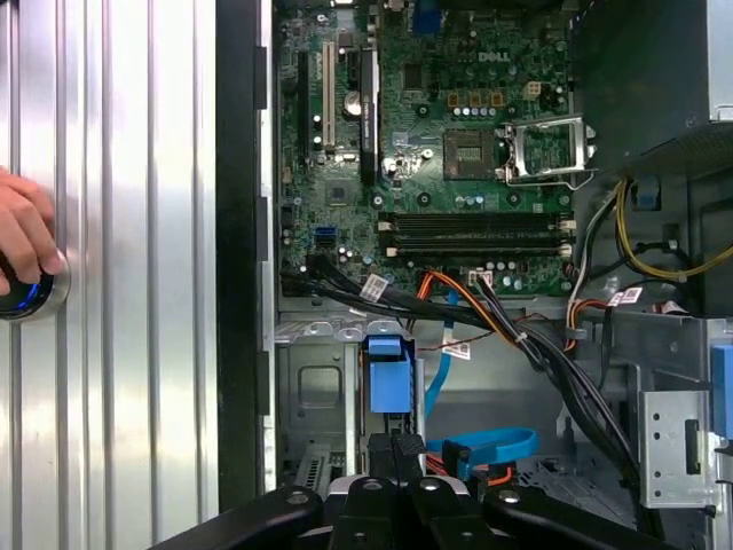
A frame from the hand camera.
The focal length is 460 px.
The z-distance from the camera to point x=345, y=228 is 37.6 centimeters.
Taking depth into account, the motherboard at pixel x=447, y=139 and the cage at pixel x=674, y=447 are 26.6 centimeters apart.
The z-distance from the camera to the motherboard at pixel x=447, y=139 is 37.8 centimeters.
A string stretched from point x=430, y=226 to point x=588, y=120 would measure 15.3 centimeters.
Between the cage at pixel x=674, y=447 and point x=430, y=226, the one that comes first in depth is the cage at pixel x=674, y=447.
